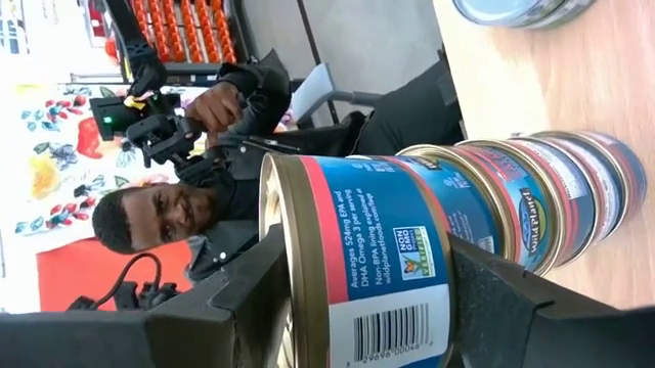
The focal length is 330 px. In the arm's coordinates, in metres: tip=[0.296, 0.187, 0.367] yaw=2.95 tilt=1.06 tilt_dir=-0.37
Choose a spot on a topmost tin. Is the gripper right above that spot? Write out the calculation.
Topmost tin: at (357, 276)
Going straight down, the gripper lands at: (625, 185)
Offset right in the picture ~ 0.023 m (measured parallel to the ground, though from here the point appears left of the landing spot)
Offset up in the picture ~ 0.002 m
Picture right, in the arm's axes = (cos(yaw), sin(yaw)) = (cos(2.95), sin(2.95)) = (-0.982, 0.190)
Picture up, in the arm's axes = (-sin(yaw), cos(yaw)) = (-0.190, -0.982)
Move = offset right * picture right + offset up * picture up = 0.023 * (-0.982, 0.190) + 0.002 * (-0.190, -0.982) = (-0.023, 0.002) m
Goal = tip + move = (0.296, 0.187) + (-0.023, 0.002) = (0.273, 0.189) m
Length of the move = sqrt((-0.023)**2 + 0.002**2) = 0.023 m
Lined up (within 0.02 m)? 0.023 >= 0.02, so no
